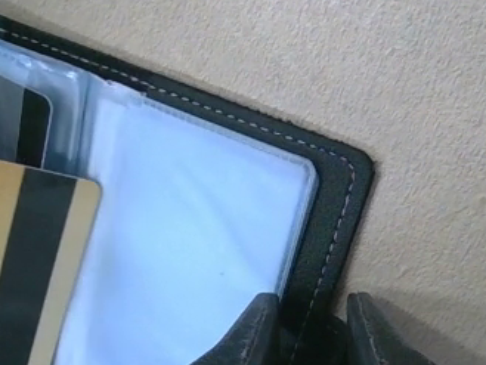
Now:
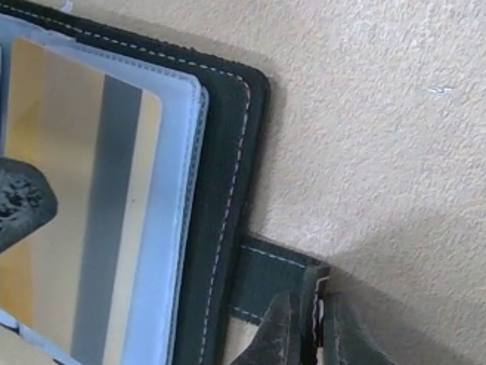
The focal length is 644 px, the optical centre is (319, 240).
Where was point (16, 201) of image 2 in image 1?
moved
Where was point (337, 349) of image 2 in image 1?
on the gripper
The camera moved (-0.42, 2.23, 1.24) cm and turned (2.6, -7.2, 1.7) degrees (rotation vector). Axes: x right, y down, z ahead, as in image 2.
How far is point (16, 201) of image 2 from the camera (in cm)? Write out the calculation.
Same point in image 1: it moved, so can't triangulate
Depth by eye ≈ 13.4 cm
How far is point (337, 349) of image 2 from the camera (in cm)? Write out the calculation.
Same point in image 1: it moves with the camera, so can't triangulate
Depth by eye ≈ 10.6 cm
